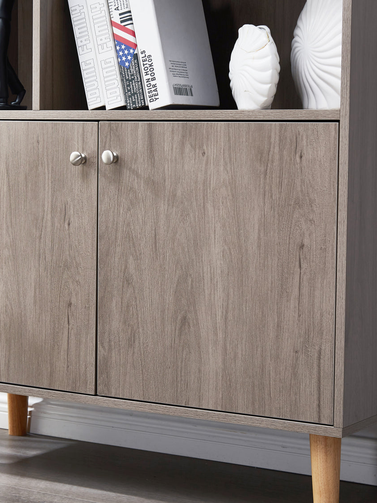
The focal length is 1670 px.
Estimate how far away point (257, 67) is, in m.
2.441
